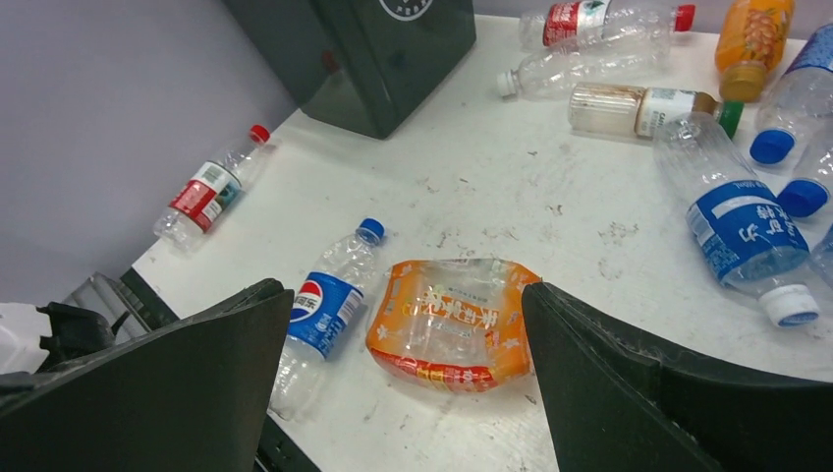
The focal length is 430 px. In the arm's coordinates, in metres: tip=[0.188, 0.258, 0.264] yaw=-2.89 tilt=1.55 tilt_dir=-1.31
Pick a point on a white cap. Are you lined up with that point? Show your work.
White cap: pixel (788, 302)
Going straight down, the gripper lands at: (511, 450)
Offset right in the image ≈ 0.217 m
Offset up in the image ≈ 0.073 m
Image right, in the arm's axes = (cos(yaw), sin(yaw)) = (cos(-2.89), sin(-2.89)) = (-0.969, -0.249)
Image up, in the arm's axes = (-sin(yaw), cos(yaw)) = (0.249, -0.969)
Move = offset right · image right + offset up · image up = 0.217 · (-0.969, -0.249) + 0.073 · (0.249, -0.969) = (-0.192, -0.125) m
New position = tip + move = (0.188, 0.258) + (-0.192, -0.125) = (-0.004, 0.133) m
Length of the move = √((-0.192)² + (-0.125)²) = 0.229 m
Lined up (within 0.02 m)? 0.229 ≥ 0.02, so no
